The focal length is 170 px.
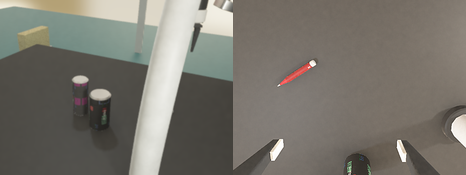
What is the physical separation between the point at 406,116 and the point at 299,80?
26.4cm

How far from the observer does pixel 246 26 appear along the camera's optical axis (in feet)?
1.222

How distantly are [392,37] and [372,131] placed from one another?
0.734 ft

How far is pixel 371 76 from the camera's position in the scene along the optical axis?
39.0 cm

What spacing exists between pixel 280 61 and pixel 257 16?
10.3 cm

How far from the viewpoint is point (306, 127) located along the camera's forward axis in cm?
43.0

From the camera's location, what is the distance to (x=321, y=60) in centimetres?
38.5

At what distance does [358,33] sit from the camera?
0.367m

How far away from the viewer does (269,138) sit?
44.2cm

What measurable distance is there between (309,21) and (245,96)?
0.233 metres

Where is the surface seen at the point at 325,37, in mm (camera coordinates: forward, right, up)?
(372, -51, 109)

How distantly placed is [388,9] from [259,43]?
0.284 meters

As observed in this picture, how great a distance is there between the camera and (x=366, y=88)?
0.398m

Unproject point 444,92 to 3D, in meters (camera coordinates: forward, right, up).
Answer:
(0.394, 0.217, -0.011)

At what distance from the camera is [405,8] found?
0.350 meters

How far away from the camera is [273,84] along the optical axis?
404 millimetres

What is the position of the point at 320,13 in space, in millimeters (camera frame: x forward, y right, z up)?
(359, -60, 155)
